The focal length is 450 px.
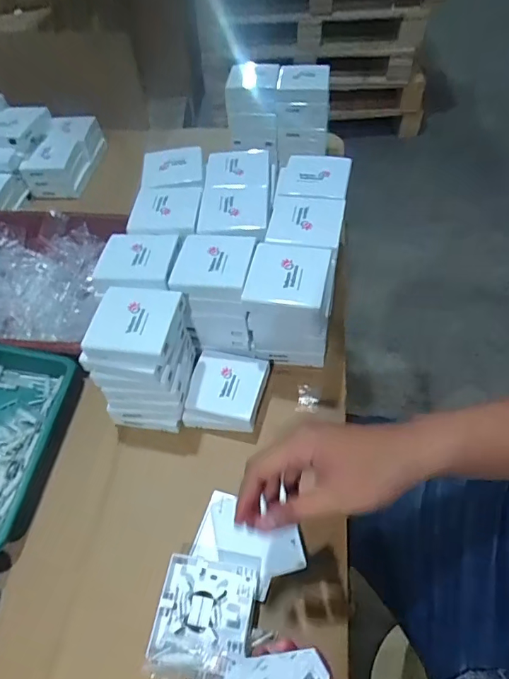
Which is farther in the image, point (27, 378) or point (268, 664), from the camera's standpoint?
point (27, 378)

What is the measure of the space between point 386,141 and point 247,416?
167.5 cm

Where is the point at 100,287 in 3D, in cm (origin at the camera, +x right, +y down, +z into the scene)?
(-17.5, -5.9, 51.6)

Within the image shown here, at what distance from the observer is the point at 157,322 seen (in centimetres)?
46.4

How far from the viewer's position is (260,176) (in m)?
0.598

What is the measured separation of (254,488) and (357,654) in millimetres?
891

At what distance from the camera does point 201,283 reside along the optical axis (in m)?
0.497

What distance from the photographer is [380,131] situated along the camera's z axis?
2.135 m

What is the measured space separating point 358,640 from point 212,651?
798mm

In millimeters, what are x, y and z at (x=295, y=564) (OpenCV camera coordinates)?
(39, 216, 433)

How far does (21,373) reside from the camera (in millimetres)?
593

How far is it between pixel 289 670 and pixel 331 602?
161mm

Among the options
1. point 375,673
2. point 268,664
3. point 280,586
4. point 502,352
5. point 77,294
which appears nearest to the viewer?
point 268,664

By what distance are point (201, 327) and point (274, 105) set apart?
1.382 feet

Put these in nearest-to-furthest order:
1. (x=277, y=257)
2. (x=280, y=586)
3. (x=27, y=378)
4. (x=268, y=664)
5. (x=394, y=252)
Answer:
1. (x=268, y=664)
2. (x=280, y=586)
3. (x=277, y=257)
4. (x=27, y=378)
5. (x=394, y=252)

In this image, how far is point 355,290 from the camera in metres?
1.705

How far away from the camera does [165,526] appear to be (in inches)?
21.98

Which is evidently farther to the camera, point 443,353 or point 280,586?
point 443,353

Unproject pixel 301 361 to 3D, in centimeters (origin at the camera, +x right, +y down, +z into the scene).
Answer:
(6.0, 2.9, 58.1)

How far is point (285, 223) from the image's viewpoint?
1.785 feet

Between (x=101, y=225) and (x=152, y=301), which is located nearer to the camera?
(x=152, y=301)

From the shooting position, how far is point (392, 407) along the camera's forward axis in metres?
1.316

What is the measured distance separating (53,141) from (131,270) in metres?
0.467
